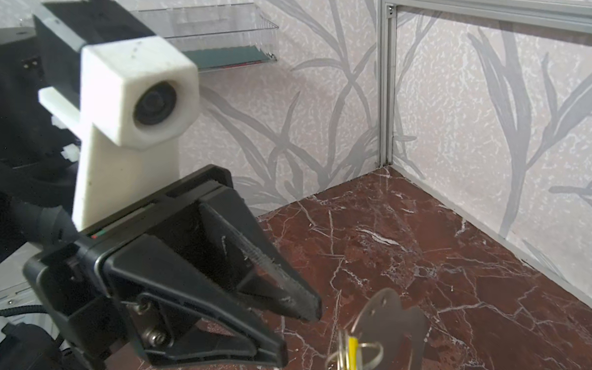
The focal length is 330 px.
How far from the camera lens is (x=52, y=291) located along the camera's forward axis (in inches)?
6.05

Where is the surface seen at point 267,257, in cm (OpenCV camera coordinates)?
(-1.2, 3.3, 16.5)

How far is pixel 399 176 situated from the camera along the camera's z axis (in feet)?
2.792

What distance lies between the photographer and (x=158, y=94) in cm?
13.5

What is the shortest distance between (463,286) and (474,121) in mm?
315

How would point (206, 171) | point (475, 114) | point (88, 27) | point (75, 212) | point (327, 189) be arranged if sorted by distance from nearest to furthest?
point (88, 27) → point (75, 212) → point (206, 171) → point (475, 114) → point (327, 189)

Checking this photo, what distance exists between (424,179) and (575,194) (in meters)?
0.364

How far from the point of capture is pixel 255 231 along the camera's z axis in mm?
174

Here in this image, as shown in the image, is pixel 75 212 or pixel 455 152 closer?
pixel 75 212

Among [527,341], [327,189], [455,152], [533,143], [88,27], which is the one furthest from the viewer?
[327,189]

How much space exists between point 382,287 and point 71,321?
49.9cm

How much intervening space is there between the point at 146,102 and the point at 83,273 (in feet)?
0.255

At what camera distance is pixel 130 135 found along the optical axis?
133 millimetres

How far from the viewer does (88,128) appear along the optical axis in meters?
0.136

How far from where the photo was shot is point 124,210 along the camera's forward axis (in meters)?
0.175

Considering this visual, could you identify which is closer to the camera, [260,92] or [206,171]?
[206,171]

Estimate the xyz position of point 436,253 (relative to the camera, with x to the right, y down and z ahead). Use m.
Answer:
(0.276, 0.127, 0.616)

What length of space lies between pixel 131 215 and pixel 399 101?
2.577ft

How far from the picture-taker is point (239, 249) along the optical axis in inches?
7.59

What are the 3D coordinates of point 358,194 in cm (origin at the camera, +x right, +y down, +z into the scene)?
(15.8, 2.4, 81.6)

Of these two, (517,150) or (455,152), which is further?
(455,152)

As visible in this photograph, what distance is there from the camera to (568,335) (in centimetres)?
43.5

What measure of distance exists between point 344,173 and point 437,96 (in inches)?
12.57
